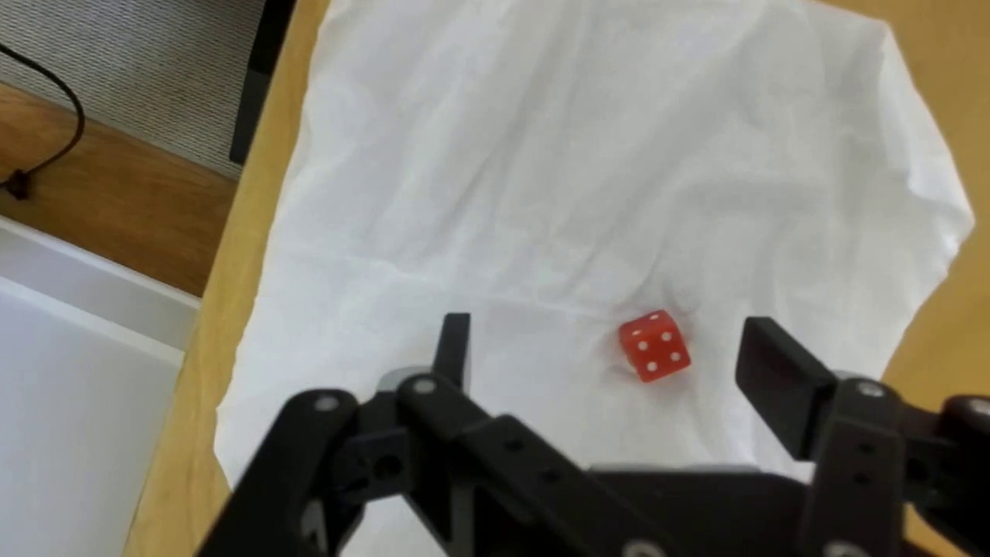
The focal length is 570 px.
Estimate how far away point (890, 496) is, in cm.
8.1
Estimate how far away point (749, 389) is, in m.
0.156
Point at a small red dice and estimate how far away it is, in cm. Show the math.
Pixel: (651, 339)
Opposite edges: (641, 316), (665, 375)
Size in the image = √((665 - 641)² + (375 - 316)²) = 64 px
True size ≈ 1.9 cm
Depth = focal length × true size / size in the image = 570 × 1.9 / 64 = 16.9 cm
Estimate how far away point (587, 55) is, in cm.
16.0
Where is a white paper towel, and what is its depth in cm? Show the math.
Pixel: (582, 163)
Opposite edges: (269, 242), (960, 242)
Size in the image = 960 - 269 = 691 px
True size ≈ 19.7 cm
Depth = focal length × true size / size in the image = 570 × 19.7 / 691 = 16.3 cm
